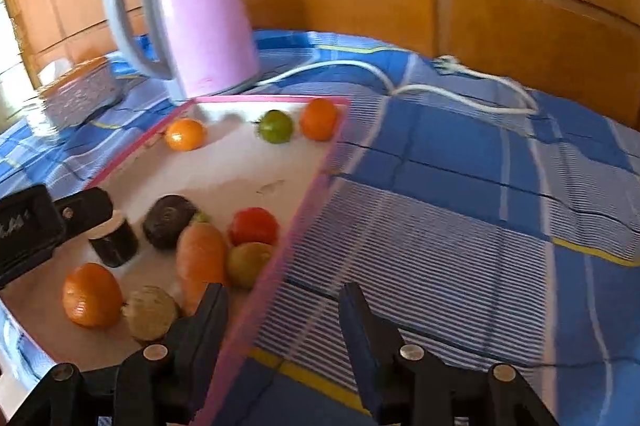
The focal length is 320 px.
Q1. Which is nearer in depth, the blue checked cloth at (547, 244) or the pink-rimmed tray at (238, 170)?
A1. The blue checked cloth

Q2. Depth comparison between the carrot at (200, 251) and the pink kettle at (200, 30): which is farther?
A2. The pink kettle

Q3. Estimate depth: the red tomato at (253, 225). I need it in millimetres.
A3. 188 millimetres

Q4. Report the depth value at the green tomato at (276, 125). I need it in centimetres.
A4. 28.0 centimetres

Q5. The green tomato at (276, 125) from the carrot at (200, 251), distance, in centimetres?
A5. 15.1 centimetres

